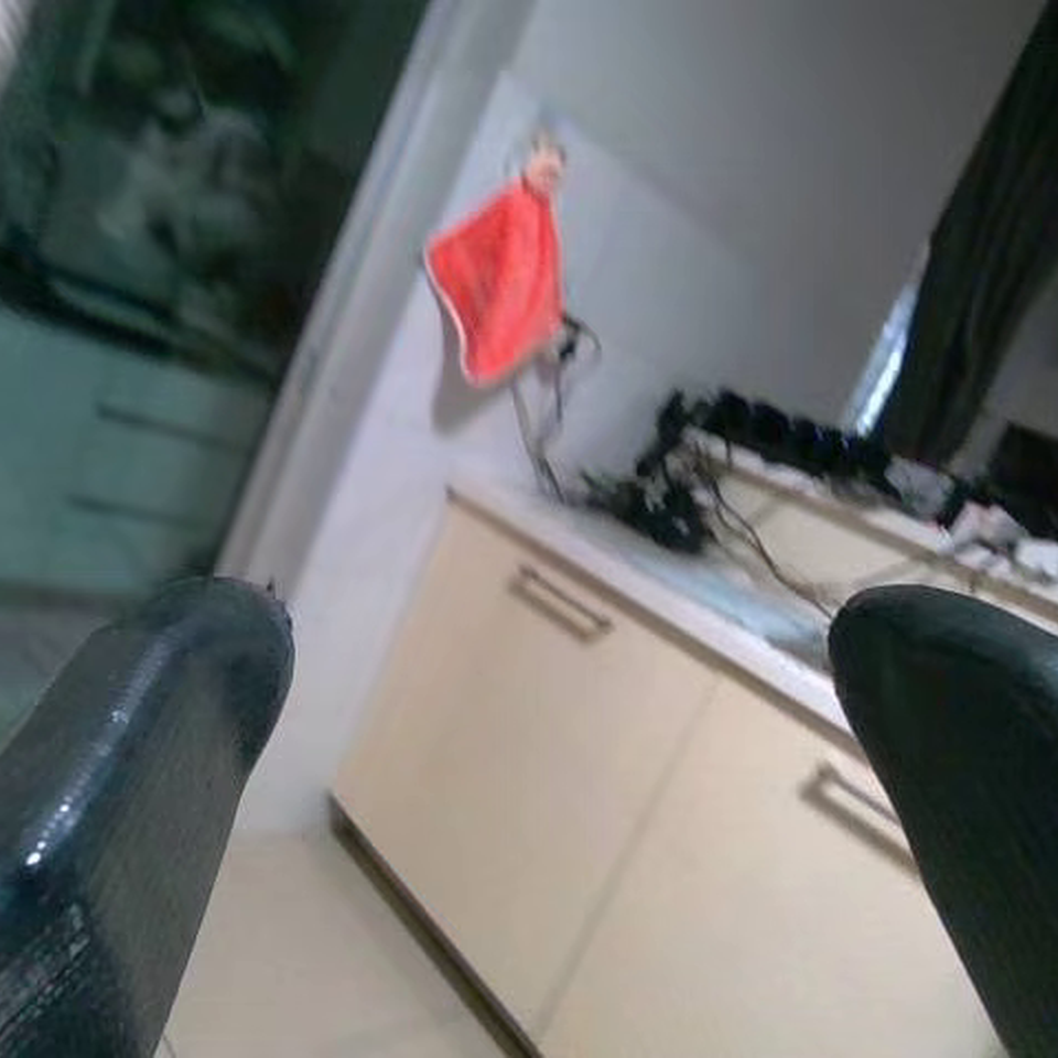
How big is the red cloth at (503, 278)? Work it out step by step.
Actual size ≈ 20.8 cm
Opposite edges: (480, 210), (531, 356)
Apparent size = √((531 - 480)² + (356 - 210)²) = 155 px
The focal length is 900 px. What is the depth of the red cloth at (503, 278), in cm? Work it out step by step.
Depth = focal length · actual size / apparent size = 900 · 20.8 / 155 = 120.8 cm
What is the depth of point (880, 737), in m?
0.092
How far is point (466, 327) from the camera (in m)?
1.215
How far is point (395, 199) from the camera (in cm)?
119.5
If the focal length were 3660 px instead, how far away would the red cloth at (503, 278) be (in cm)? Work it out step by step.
Depth = focal length · actual size / apparent size = 3660 · 20.8 / 155 = 491.1 cm
